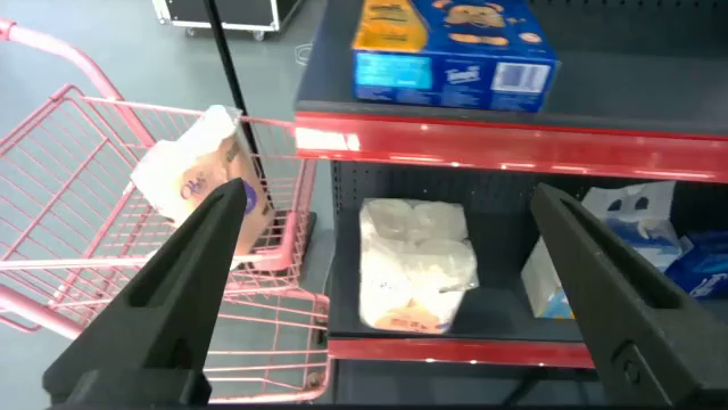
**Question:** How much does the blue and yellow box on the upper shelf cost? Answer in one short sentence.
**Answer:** The photo doesn't show a readable price, so I can't tell.

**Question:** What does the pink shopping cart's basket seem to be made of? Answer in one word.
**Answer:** Metal

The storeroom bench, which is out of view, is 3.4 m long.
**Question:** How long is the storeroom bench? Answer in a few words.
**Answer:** 3.4 m long

**Question:** What is the true 3D distance from point [484, 220] to point [418, 92]? A rough figure will do.
**Answer:** 548 mm.

**Question:** The spot near [201, 175] is how far from the camera? A rough figure will do.
**Answer:** 524 mm.

**Question:** Depth ordering question: point [484, 220] in front of point [559, 213] relative to the camera? True or false?
**Answer:** False.

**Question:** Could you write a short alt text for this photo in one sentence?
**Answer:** A gripper faces dark store shelves with red edges, next to a pink shopping cart holding a package.

**Question:** Quick one: depth of point [580, 298]? A rough figure will do.
**Answer:** 98 mm.

